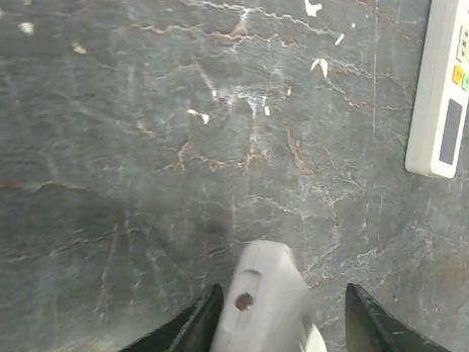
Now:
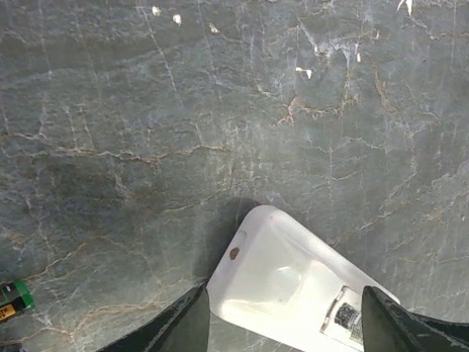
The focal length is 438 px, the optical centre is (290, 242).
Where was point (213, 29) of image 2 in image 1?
[78, 49]
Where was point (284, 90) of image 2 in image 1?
[173, 132]
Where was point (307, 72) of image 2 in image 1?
[203, 117]
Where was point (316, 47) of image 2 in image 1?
[215, 91]
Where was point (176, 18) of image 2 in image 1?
[25, 27]
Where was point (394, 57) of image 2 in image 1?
[309, 117]
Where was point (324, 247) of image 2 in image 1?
moved
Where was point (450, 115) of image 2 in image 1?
[375, 187]
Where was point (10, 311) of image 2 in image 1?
out of view
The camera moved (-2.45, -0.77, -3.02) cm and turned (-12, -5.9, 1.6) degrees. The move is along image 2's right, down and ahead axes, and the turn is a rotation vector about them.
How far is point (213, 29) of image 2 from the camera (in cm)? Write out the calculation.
In image 1: (78, 49)
Lens distortion: small
Without the rotation = (78, 49) rotated by (12, 5.9, -1.6) degrees = (103, -55)
Parallax in x = 103 - 213 = -110 px
Pixels from centre = 103 - 290 = -187 px
Depth = (focal length · move right - pixels from centre · move ahead) / parallax = (438 · (-2.45) - (-187) · (-3.02)) / (-110) = (-1073.1 - 564.74) / (-110) = -1637.84 / (-110) = 14.9 cm
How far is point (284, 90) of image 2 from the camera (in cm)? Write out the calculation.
In image 1: (173, 132)
Lens distortion: small
Without the rotation = (173, 132) rotated by (12, 5.9, -1.6) degrees = (209, 34)
Parallax in x = 209 - 284 = -75 px
Pixels from centre = 209 - 290 = -81 px
Depth = (focal length · move right - pixels from centre · move ahead) / parallax = (438 · (-2.45) - (-81) · (-3.02)) / (-75) = (-1073.1 - 244.62) / (-75) = -1317.72 / (-75) = 17.6 cm
